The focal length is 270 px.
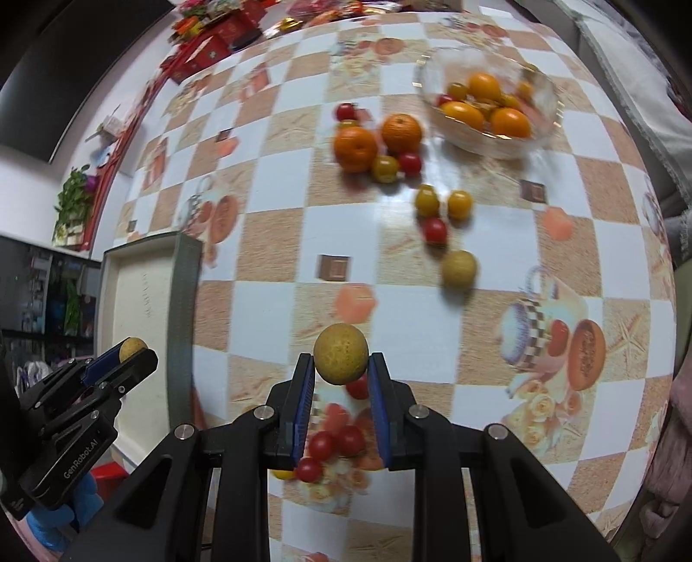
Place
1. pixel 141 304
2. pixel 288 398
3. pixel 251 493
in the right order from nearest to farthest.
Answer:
1. pixel 251 493
2. pixel 288 398
3. pixel 141 304

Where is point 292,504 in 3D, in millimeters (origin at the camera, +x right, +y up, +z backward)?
(-43, -190, -183)

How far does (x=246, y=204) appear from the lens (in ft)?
0.781

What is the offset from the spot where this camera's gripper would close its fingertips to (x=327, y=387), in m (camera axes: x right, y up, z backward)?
(-0.010, -0.032, -0.061)

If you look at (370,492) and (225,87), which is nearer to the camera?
(370,492)

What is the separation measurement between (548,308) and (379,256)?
0.439 ft

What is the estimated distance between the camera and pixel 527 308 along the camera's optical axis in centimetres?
15.2

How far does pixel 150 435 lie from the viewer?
0.244 meters

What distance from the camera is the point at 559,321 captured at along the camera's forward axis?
14.2cm

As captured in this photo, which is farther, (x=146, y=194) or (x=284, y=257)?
(x=146, y=194)

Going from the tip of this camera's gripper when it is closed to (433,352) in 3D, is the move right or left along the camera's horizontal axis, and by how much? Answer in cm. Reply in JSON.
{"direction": "right", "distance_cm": 6.3}

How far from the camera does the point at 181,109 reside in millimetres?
334

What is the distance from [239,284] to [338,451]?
0.530ft

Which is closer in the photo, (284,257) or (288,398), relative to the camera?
(288,398)

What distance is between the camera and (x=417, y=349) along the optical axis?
0.174 metres

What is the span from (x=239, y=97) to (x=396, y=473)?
1.544 ft

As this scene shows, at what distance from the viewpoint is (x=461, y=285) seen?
6.08 inches

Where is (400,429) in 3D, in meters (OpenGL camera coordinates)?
(0.018, -0.040, -0.070)

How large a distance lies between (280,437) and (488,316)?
6.06 inches

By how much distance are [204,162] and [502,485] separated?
38.0 centimetres

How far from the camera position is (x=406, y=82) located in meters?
0.206

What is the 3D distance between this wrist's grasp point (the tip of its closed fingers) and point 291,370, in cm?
8.4

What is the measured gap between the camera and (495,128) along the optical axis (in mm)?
153

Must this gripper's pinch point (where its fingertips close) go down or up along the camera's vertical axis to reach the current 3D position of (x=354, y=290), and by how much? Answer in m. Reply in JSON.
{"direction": "up", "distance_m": 0.040}

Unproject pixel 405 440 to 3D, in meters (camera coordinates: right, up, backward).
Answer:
(0.019, -0.042, -0.067)

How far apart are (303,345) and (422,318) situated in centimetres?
9.0

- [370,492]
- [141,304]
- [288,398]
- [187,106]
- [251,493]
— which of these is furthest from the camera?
[187,106]
